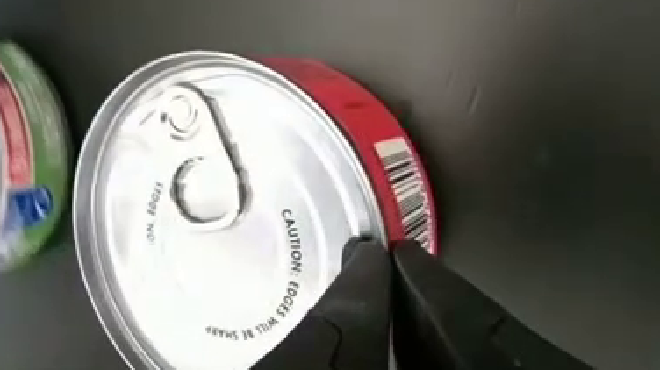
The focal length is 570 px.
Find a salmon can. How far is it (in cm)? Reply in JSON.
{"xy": [250, 165], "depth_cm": 12.6}
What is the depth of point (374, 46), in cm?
15.2
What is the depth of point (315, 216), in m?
0.12
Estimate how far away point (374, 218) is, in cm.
11.4
